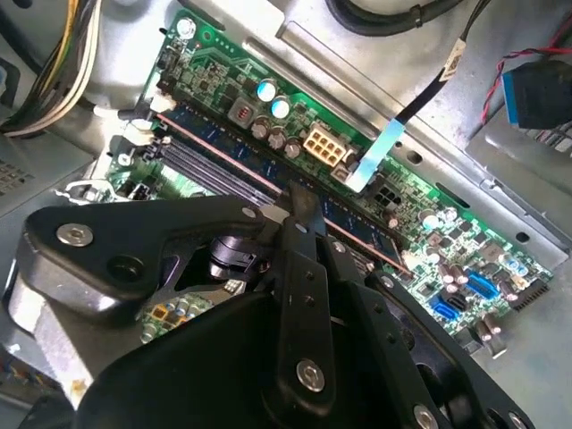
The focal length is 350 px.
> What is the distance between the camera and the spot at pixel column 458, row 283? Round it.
about 21 centimeters
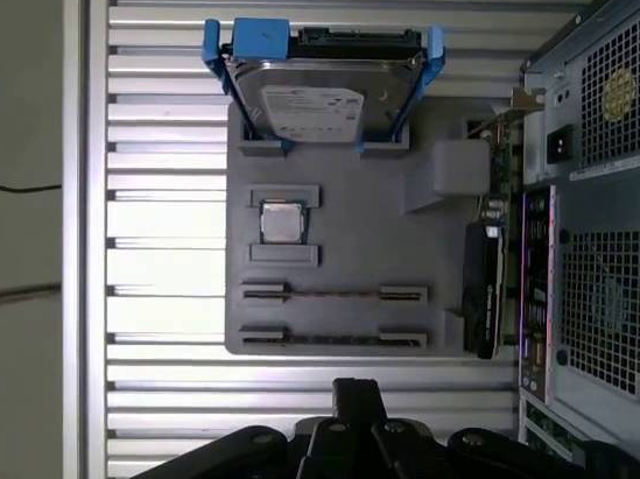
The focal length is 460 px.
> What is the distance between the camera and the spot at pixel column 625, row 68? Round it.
about 27 centimeters
